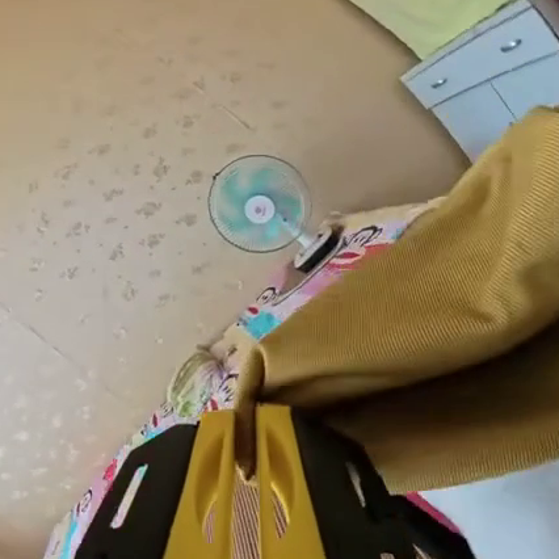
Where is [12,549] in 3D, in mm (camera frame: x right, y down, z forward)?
(-1852, 1684, 1581)

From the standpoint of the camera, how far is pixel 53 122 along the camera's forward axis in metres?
1.637

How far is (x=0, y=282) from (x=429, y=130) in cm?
242.8

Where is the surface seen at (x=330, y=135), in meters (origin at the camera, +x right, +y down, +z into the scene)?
(0.265, -0.752, 1.923)

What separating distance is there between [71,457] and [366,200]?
7.140 ft

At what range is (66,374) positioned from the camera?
1.697 metres

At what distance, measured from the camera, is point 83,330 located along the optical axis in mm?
1715

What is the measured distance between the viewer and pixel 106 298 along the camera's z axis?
5.697 feet

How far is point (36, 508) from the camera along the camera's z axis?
1.648 meters

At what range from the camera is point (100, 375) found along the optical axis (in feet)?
5.719

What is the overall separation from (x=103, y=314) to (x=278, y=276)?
0.909m

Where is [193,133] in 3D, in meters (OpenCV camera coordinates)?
(-0.390, -0.737, 1.788)

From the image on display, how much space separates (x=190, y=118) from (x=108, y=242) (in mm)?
725

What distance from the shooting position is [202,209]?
1.803 meters

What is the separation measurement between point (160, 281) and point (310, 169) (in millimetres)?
929

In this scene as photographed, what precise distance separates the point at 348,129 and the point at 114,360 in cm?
170.5

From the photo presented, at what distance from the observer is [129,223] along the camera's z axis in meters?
1.744

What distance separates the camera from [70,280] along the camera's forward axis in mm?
1690
